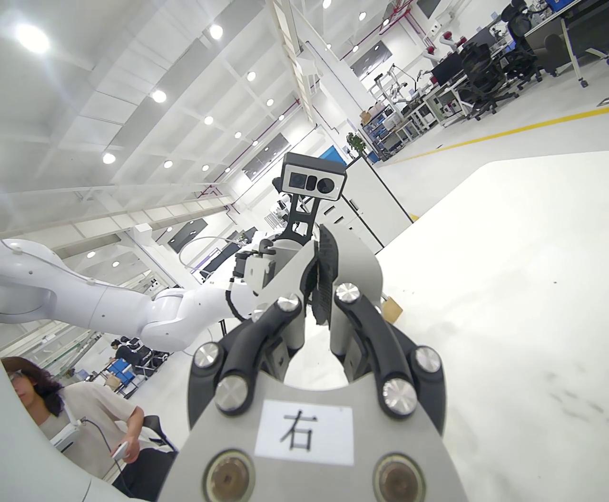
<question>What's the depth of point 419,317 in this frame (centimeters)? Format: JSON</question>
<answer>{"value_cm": 31.6}</answer>
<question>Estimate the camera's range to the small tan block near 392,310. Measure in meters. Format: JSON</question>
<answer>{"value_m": 0.348}</answer>
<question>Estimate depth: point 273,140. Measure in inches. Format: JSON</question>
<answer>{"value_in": 230.8}</answer>
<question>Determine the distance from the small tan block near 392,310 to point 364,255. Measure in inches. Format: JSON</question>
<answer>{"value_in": 11.0}</answer>
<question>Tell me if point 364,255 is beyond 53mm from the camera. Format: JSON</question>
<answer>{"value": true}</answer>
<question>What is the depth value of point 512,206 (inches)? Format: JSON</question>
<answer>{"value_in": 13.6}</answer>
